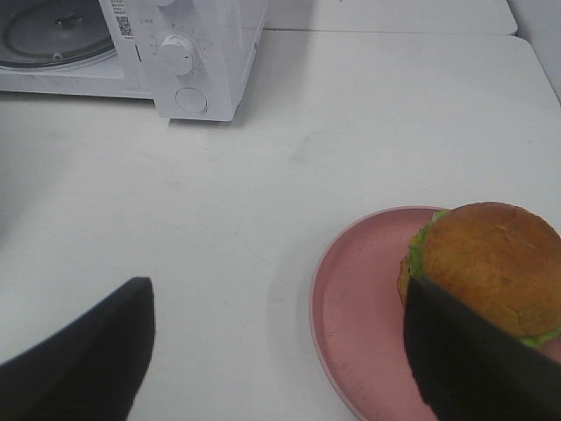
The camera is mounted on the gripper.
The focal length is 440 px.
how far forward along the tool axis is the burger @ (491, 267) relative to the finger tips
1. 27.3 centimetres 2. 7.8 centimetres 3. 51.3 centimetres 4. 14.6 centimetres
4.
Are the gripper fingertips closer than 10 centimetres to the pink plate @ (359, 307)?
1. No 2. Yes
1.
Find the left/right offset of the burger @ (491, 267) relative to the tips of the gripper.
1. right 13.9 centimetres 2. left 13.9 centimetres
1.
